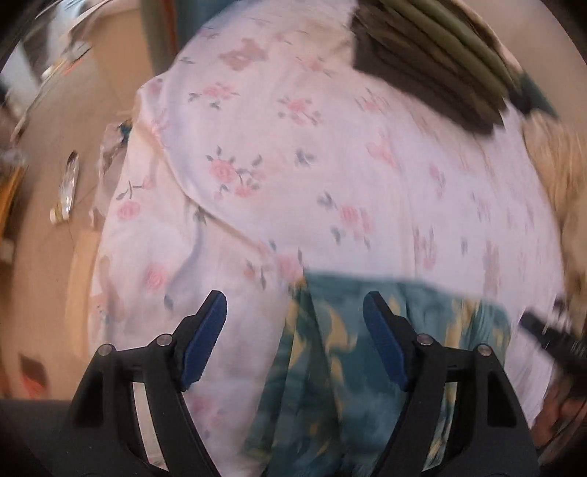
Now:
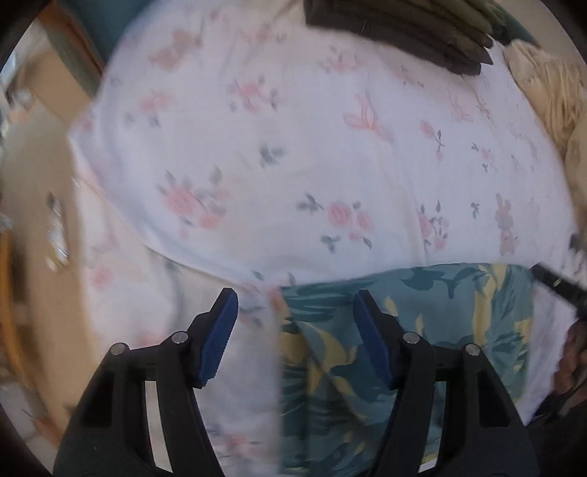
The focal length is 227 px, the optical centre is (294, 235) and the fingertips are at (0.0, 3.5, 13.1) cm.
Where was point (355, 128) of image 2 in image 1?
[374, 156]
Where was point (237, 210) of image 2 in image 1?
[268, 190]
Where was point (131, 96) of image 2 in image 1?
[199, 79]
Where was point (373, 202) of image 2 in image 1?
[377, 215]
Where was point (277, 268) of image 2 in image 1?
[290, 242]
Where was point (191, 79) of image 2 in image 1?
[252, 83]
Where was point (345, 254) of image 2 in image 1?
[347, 248]
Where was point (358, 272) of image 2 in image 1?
[357, 266]
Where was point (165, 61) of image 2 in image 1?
[233, 62]
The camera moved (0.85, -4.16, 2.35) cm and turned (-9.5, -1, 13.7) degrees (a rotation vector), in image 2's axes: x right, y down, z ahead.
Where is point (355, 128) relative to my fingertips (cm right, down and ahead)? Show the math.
Match in image 1: (374, 156)
Lens distortion: noticeable, but triangulation still works here
With the camera's turn undone = (374, 156) rotated by (9.5, 1, -13.7) degrees = (358, 91)
Disparity in y = 91 - 128 = -37 px
Pixels from centre = 91 - 235 = -144 px
Depth = (focal length * move down - pixels from centre * move ahead) / disparity = (227 * (-4.16) - (-144) * 2.35) / (-37) = (-944.32 - (-338.4)) / (-37) = -605.92 / (-37) = 16.4 cm
Right of the camera ≈ 4.9 cm
Down from the camera ≈ -8.7 cm
Offset = (right, down, depth) - fingertips = (4.9, -8.7, 16.4) - (0.0, 3.5, 13.1) = (4.9, -12.2, 3.3) cm
If I closed now, would that point be between the fingertips? no
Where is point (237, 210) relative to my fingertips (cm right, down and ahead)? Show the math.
Match in image 1: (268, 190)
Lens distortion: small
With the camera's turn undone = (268, 190) rotated by (9.5, 1, -13.7) degrees = (256, 157)
Disparity in y = 157 - 210 = -53 px
Pixels from centre = 157 - 235 = -78 px
Depth = (focal length * move down - pixels from centre * move ahead) / disparity = (227 * (-4.16) - (-78) * 2.35) / (-53) = (-944.32 - (-183.3)) / (-53) = -761.02 / (-53) = 14.4 cm
Right of the camera ≈ -3.8 cm
Down from the camera ≈ -1.7 cm
Offset = (right, down, depth) - fingertips = (-3.8, -1.7, 14.4) - (0.0, 3.5, 13.1) = (-3.8, -5.2, 1.3) cm
If I closed now, would that point be between the fingertips? no
